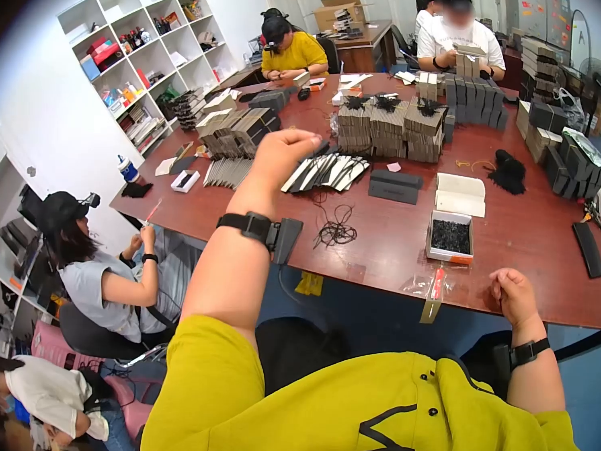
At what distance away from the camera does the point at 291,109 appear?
43.85 inches

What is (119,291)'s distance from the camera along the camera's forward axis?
2.037 ft

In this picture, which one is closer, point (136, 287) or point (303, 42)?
point (136, 287)

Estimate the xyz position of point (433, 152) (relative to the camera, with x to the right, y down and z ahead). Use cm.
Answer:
(36.7, -21.0, 60.0)

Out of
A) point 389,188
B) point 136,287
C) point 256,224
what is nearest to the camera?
point 256,224

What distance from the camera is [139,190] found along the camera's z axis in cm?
107.5

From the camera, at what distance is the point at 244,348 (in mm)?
256

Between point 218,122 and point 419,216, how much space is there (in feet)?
2.67

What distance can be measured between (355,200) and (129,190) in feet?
3.90

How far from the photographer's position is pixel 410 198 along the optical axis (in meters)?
0.57

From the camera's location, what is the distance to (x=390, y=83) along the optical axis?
3.408 ft

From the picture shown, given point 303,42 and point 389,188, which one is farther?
point 303,42

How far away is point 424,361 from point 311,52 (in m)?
1.77

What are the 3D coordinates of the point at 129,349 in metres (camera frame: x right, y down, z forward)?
(-0.784, 0.541, 0.817)

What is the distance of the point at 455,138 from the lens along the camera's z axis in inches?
26.78

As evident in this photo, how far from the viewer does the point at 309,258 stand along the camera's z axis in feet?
1.82

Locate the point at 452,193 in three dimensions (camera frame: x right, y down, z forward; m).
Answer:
(0.372, -0.082, 0.524)

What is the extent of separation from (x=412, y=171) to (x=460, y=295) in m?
0.37

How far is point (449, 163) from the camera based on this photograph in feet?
2.03

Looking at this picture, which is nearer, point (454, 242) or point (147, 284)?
point (454, 242)

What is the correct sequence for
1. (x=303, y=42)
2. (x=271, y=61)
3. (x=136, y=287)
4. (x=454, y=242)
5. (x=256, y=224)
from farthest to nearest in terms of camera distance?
(x=271, y=61) > (x=303, y=42) > (x=136, y=287) > (x=454, y=242) > (x=256, y=224)

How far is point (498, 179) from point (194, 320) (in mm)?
775

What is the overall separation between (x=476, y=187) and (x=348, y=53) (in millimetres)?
1847
